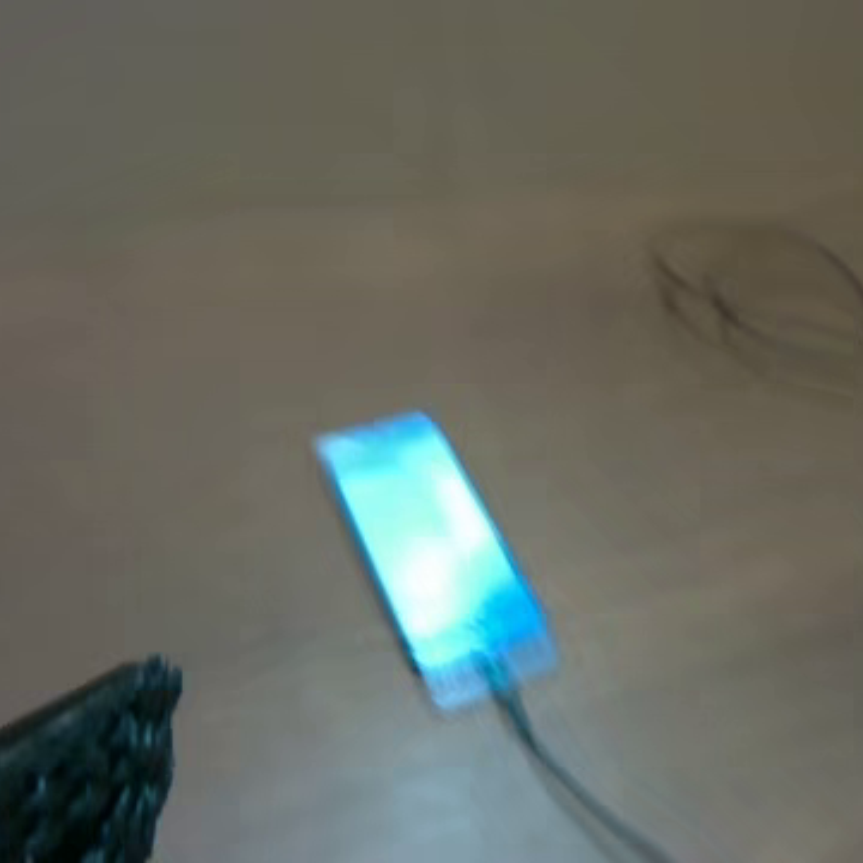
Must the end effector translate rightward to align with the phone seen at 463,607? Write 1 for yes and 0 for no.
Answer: 0
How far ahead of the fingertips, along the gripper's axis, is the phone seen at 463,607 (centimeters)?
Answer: ~26.0cm
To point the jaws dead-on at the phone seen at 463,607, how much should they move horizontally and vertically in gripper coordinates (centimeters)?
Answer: left: 4.5cm / down: 19.3cm
